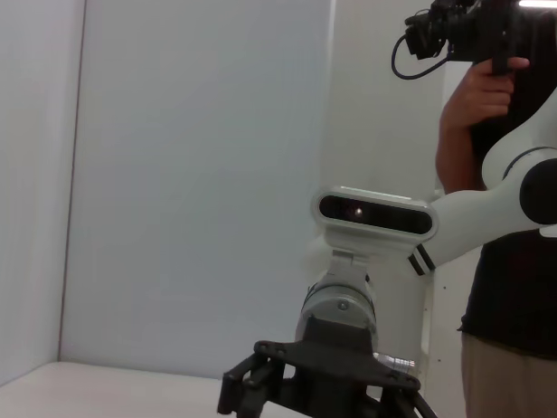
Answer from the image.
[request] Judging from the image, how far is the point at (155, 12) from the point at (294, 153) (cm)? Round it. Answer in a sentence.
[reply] A string stretched from the point at (155, 12) to the point at (294, 153) would measure 32cm.
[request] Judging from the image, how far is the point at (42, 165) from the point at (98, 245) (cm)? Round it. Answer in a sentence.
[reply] A string stretched from the point at (42, 165) to the point at (98, 245) would measure 15cm.
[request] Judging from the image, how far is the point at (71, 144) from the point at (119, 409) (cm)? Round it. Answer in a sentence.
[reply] A string stretched from the point at (71, 144) to the point at (119, 409) would measure 42cm.
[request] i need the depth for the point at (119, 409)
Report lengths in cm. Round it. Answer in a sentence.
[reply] From the lens, the point at (119, 409) is about 70cm away.
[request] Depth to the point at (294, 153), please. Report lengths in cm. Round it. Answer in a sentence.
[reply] Looking through the camera, the point at (294, 153) is about 85cm away.
